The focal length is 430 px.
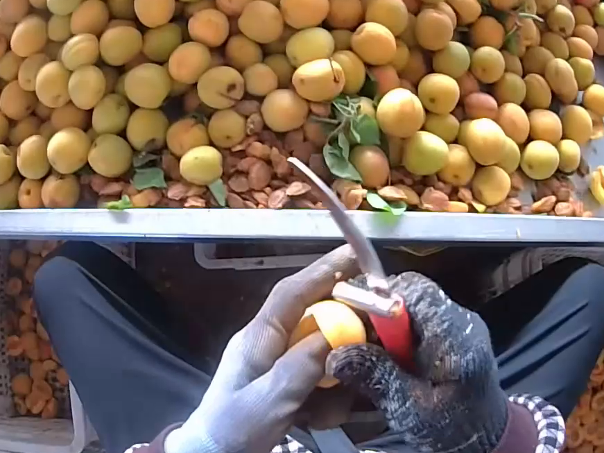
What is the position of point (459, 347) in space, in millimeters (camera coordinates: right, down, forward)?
(76, 58, 191)

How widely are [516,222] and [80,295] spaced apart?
1.371ft

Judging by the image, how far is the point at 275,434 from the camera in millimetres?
207

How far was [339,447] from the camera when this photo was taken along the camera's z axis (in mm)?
353

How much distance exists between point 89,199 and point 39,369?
0.568 meters

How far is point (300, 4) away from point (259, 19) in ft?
0.143

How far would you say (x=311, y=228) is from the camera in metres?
0.367

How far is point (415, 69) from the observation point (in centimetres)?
43.8

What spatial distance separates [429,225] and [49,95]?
404 millimetres

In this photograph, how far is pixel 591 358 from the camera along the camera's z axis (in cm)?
34.8

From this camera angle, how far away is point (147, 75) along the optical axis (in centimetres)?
37.4

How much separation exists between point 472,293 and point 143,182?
2.161 ft

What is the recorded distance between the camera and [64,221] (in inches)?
14.51

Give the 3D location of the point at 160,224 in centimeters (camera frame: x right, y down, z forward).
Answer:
(-12.8, -0.2, 37.2)

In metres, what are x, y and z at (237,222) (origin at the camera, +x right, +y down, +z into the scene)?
(-0.056, -0.004, 0.368)

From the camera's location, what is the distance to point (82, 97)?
367mm

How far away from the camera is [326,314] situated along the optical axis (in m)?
0.222

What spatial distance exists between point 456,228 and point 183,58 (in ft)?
0.989
